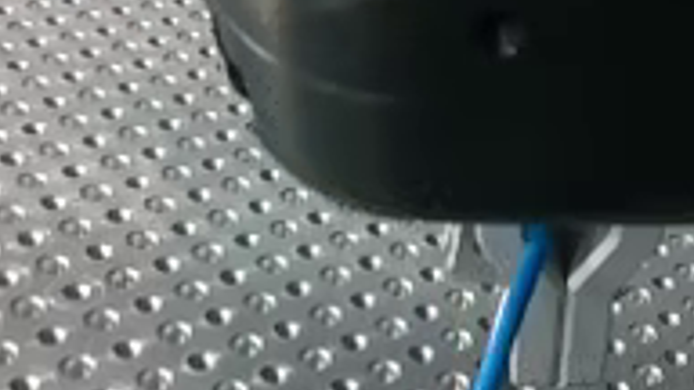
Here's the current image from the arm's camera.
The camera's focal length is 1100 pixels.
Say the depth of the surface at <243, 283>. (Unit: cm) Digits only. 34
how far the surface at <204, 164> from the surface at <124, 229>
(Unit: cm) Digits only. 5
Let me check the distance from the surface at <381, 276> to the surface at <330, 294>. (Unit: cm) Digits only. 2
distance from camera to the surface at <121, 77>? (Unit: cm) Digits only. 43
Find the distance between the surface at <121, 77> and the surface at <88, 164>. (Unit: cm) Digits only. 6
